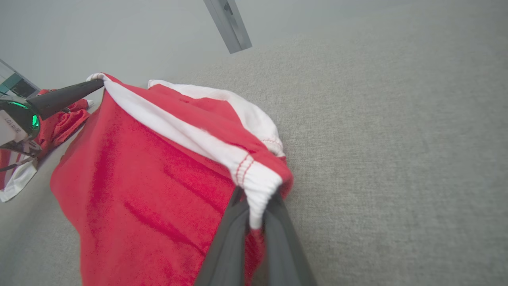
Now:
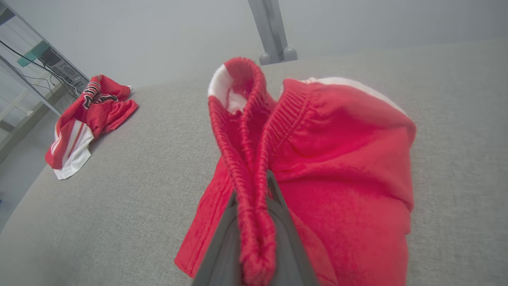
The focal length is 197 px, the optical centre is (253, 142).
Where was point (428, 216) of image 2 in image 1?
[391, 170]
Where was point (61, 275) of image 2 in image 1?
out of view
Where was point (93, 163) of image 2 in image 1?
[36, 180]
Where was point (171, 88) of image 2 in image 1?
hidden
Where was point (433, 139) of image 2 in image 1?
[389, 84]
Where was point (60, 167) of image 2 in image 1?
[3, 188]
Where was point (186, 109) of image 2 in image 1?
hidden
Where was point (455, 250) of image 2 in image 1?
[433, 209]
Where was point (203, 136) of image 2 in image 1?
hidden
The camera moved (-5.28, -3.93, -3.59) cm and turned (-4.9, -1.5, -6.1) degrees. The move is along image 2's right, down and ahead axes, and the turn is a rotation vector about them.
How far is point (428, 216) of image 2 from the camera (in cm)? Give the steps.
In image 1: (391, 170)
Lens distortion: too large to triangulate
Estimated depth ≈ 13.6 cm
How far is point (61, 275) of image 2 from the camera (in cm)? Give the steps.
In image 1: out of view, so can't triangulate
Estimated depth ≈ 21.9 cm
